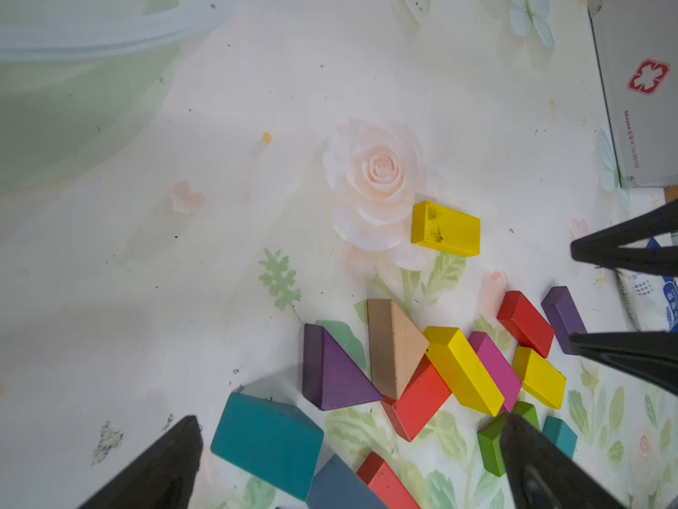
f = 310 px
Input: Based on the wrist camera, what up or down move of the end effector aligns it with the teal block at <269, 439> in millimeters?
Output: down 56 mm
Input: To line the hand up with the yellow brick at <444, 228>, how far left or right, and how far up or down in millimeters?
Output: right 70 mm; up 1 mm
Input: Would a 400 mm advance of the TCP along its approach vector fall short of the yellow brick at <444, 228>? (Y/N)
Output: N
Input: Quick one: fingertip distance to the tan triangle at <399, 344> in millimeters?
Output: 99 mm
Input: Would the gripper still be short of the teal block at <269, 439> after advancing 61 mm in the direction it points? (Y/N)
Output: N
Input: fingertips to the purple triangle at <338, 386> under 150 mm? (Y/N)
Output: Y
Input: Lateral shift needed to align the end effector with the teal block at <269, 439> in millimeters?
Output: left 43 mm
